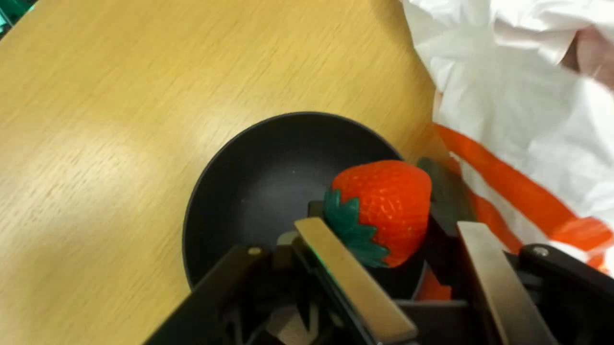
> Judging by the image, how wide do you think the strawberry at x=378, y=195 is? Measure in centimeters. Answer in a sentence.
The width across the strawberry at x=378, y=195 works out to 4.3 centimeters.
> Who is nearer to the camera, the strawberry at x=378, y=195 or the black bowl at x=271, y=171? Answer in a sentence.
Comparing how far the strawberry at x=378, y=195 and the black bowl at x=271, y=171 are from the camera, the nearer is the strawberry.
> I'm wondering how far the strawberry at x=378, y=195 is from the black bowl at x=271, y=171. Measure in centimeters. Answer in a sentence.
Between the black bowl at x=271, y=171 and the strawberry at x=378, y=195, the distance is 16.2 centimeters.
